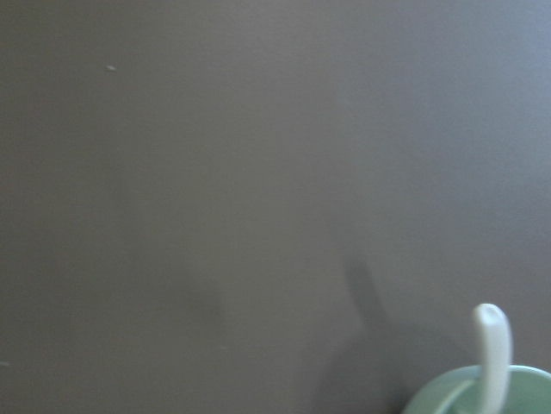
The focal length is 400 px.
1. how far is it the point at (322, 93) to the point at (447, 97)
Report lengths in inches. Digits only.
3.8
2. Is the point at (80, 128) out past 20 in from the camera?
no
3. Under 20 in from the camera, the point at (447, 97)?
yes
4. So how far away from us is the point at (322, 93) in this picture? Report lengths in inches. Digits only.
10.4
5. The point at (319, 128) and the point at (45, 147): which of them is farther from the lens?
point at (319, 128)
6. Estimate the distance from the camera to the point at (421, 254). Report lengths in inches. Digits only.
10.5
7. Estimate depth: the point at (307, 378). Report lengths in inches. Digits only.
9.3
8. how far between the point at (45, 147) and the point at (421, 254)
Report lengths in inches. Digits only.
9.3
